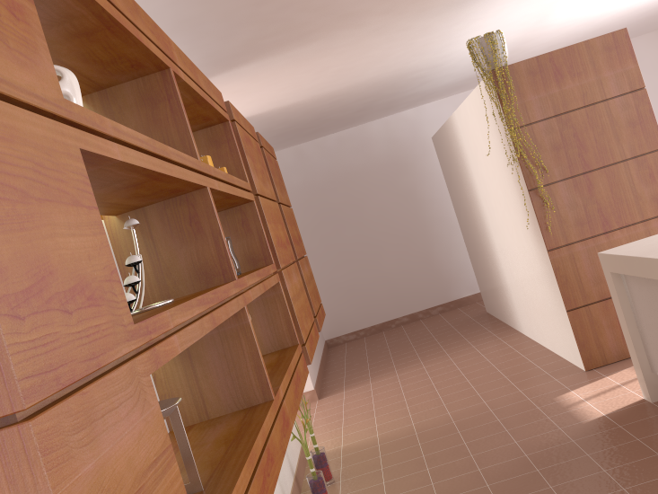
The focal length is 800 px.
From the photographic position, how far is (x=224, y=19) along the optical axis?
156 inches

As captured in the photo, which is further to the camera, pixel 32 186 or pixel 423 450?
pixel 423 450

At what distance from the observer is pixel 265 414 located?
2.00m

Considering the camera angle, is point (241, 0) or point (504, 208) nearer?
point (241, 0)

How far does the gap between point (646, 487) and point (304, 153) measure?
23.4 ft

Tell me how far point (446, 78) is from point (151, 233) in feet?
21.3

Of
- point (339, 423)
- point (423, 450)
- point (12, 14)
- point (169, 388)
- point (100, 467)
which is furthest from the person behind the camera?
point (339, 423)

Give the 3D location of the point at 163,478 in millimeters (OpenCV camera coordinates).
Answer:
(-219, 307, 1065)

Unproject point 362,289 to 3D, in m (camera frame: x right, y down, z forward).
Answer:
(0.41, 0.52, 9.81)

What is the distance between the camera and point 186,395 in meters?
2.18

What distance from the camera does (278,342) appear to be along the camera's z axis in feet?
10.6

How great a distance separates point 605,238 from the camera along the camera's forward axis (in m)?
5.03

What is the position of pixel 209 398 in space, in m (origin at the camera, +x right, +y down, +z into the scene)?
(-0.32, 0.41, 2.18)

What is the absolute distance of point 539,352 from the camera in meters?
5.99

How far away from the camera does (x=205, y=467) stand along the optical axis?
1.65 meters

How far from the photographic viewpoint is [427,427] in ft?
16.2

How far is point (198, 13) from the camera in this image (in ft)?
12.3

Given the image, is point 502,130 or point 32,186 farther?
point 502,130

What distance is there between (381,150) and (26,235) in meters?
9.03

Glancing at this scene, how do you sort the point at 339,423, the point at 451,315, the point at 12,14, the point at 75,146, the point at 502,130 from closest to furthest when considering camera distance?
the point at 12,14, the point at 75,146, the point at 502,130, the point at 339,423, the point at 451,315

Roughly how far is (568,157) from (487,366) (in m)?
1.83

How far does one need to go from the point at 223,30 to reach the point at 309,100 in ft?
9.33

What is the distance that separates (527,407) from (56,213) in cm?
413
